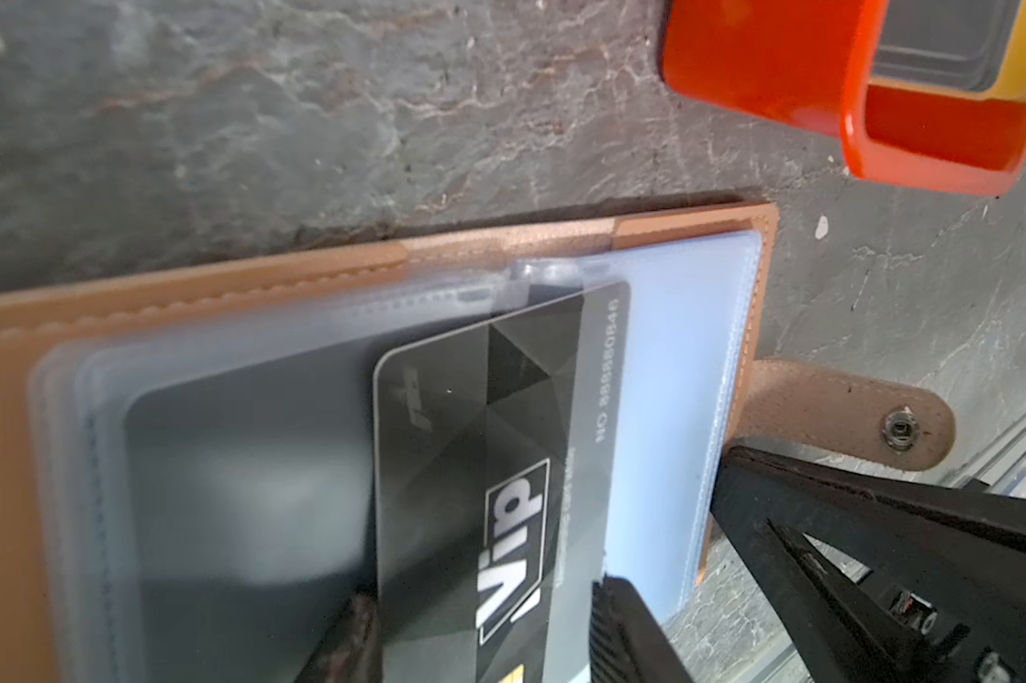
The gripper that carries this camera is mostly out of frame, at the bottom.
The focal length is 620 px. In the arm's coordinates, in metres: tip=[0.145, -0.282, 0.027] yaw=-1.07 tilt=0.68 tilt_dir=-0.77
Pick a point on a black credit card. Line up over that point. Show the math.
Black credit card: pixel (496, 516)
Where the gripper would land: (450, 596)
Gap right in the picture ≈ 0.009 m
Gap up in the picture ≈ 0.010 m
Picture right, in the arm's axes = (cos(yaw), sin(yaw)) = (cos(-1.07), sin(-1.07)) = (0.480, -0.877)
Picture up, in the arm's axes = (-sin(yaw), cos(yaw)) = (0.877, 0.480)
Move = gap right × picture right + gap up × picture up = 0.009 × (0.480, -0.877) + 0.010 × (0.877, 0.480) = (0.013, -0.003) m
Target = tip + move = (0.145, -0.282) + (0.013, -0.003) = (0.158, -0.285) m
Length of the move = √(0.013² + (-0.003)²) = 0.013 m
Lined up to begin with (within 0.02 m)? 0.013 < 0.02, so yes
